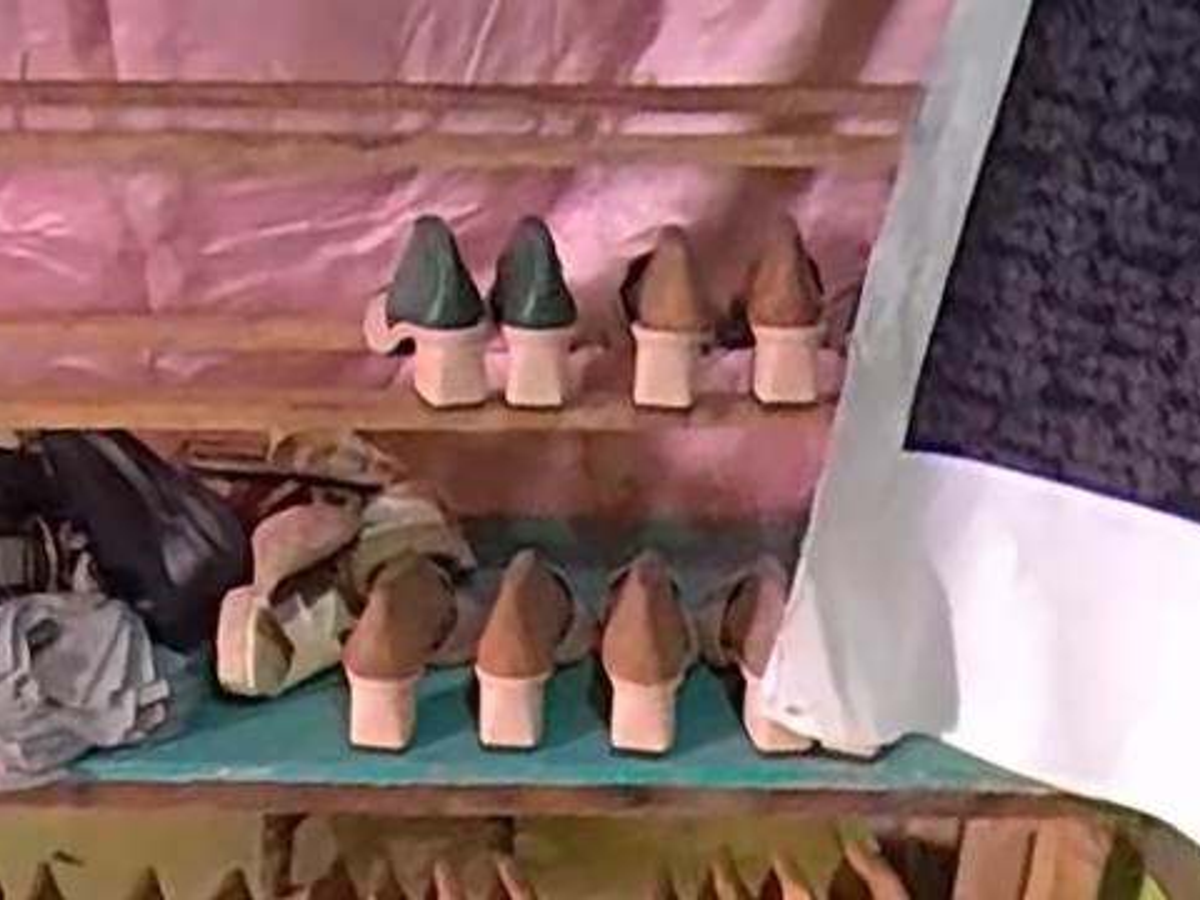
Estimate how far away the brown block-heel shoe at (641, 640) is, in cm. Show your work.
Opposite edges: (647, 550), (647, 754)
True size parallel to the image plane ≈ 15.9 cm
Size in the image = 754 − 550 = 204 px
Focal length ≈ 1640 px
Distance = focal length × true size ÷ size in the image = 1640 × 15.9 ÷ 204 = 127.8 cm
